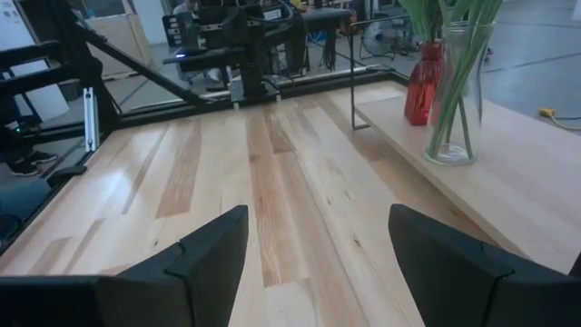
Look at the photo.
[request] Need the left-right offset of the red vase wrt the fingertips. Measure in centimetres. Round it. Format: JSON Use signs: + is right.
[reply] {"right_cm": 17}
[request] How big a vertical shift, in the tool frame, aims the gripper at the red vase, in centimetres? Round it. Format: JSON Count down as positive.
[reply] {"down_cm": -2}
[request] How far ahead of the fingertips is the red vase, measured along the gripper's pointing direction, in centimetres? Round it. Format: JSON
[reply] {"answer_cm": 32}
